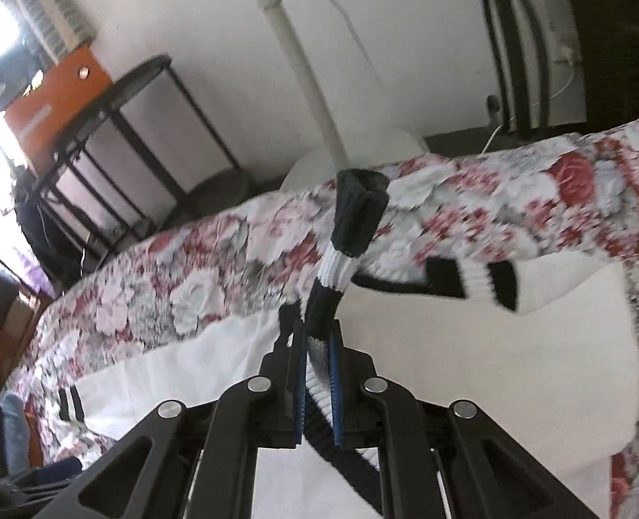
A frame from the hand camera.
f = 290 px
(1) What distance separates the black stand at 126,123 from the camera?
Solution: 425 millimetres
(2) distance camera the spot at pixel 180,264
Solution: 392 millimetres
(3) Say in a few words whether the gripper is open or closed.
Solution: Mostly closed, pinching fabric
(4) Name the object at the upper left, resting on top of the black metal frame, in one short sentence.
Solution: It is an orange box-like object.
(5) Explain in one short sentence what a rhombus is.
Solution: A rhombus is a four-sided flat shape whose sides are all equal in length.
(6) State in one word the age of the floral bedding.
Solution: Unknown
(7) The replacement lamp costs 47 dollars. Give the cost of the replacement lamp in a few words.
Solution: 47 dollars
